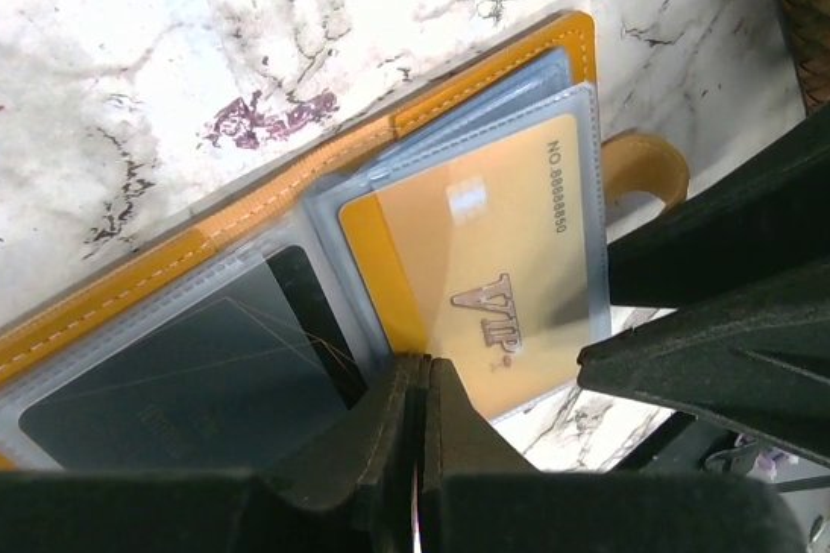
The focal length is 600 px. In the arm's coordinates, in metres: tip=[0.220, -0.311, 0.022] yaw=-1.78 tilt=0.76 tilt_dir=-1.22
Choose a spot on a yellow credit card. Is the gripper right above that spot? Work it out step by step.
Yellow credit card: at (468, 249)
Where the gripper would land: (407, 360)
Gap right in the image ≈ 0.010 m
Gap up in the image ≈ 0.032 m
Image right, in the arm's axes = (cos(yaw), sin(yaw)) = (cos(-1.78), sin(-1.78)) = (-0.208, -0.978)
Image up, in the arm's axes = (-sin(yaw), cos(yaw)) = (0.978, -0.208)
Move = gap right * image right + gap up * image up = 0.010 * (-0.208, -0.978) + 0.032 * (0.978, -0.208) = (0.029, -0.016) m
New position = tip + move = (0.220, -0.311) + (0.029, -0.016) = (0.249, -0.327) m
Length of the move = sqrt(0.029^2 + (-0.016)^2) = 0.033 m
Lined up (within 0.02 m)? 0.033 >= 0.02, so no
